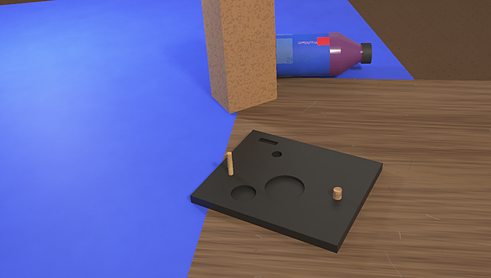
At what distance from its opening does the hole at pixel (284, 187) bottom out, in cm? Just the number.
0.4
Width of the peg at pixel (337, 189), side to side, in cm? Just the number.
0.8
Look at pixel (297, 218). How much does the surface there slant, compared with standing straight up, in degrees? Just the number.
90
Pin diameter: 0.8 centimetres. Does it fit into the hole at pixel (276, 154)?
Yes.
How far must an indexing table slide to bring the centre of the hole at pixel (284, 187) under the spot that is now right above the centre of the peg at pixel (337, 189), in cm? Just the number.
5.6
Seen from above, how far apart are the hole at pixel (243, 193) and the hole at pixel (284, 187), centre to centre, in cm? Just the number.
4.4
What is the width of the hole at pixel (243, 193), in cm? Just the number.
2.7
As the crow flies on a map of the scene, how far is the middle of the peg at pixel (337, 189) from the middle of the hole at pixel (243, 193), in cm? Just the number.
9.7
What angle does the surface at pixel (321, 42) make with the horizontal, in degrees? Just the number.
32
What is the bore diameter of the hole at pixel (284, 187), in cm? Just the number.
4.2
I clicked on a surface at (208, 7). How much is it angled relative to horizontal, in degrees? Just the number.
90
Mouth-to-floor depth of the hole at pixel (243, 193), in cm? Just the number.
0.4
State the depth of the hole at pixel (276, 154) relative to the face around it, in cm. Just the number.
0.5
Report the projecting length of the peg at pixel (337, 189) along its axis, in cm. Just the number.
1.0
